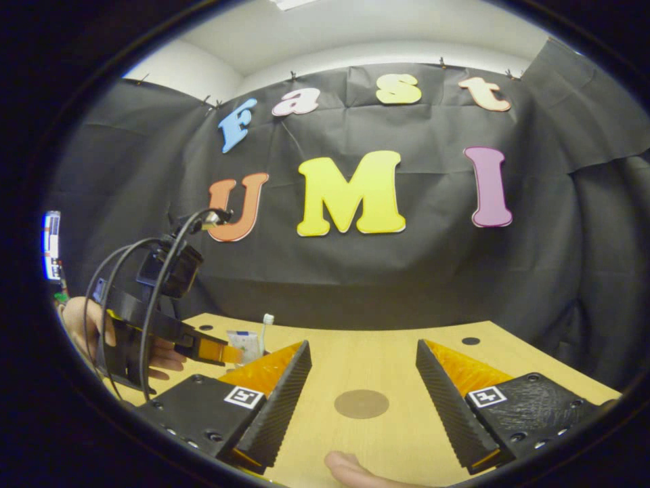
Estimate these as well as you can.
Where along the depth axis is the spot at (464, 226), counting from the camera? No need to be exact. 22 inches.
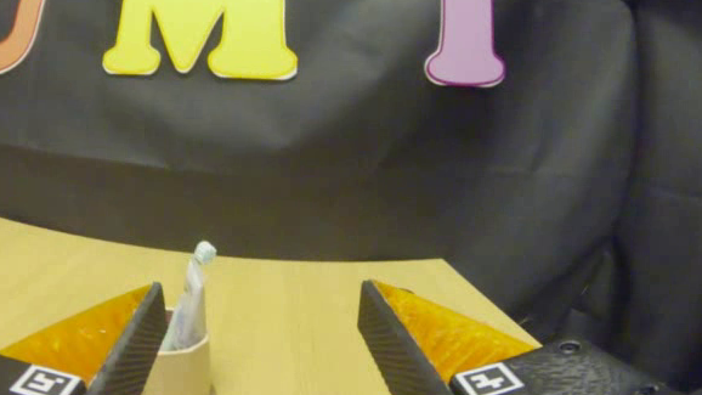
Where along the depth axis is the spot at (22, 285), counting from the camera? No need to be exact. 16 inches.
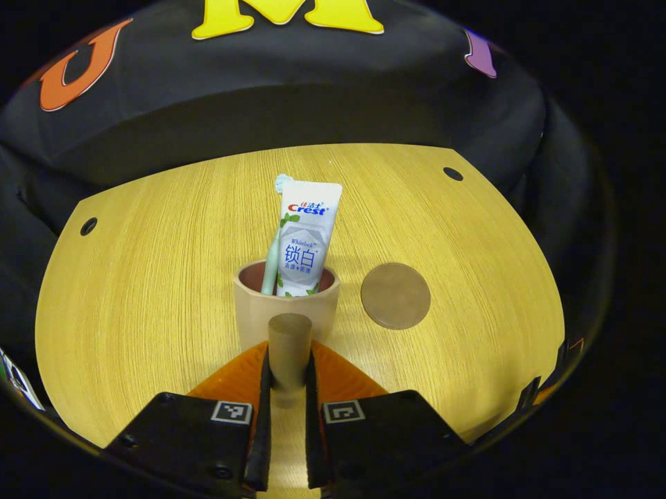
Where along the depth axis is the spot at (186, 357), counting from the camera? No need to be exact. 9 inches.
